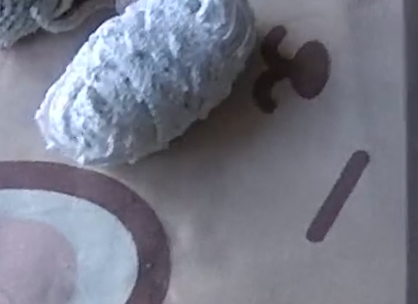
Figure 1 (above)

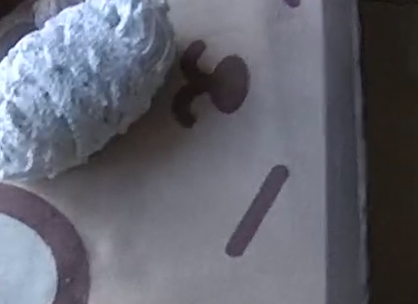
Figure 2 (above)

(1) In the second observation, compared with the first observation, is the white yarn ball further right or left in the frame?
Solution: left
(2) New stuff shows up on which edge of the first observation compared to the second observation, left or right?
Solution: left
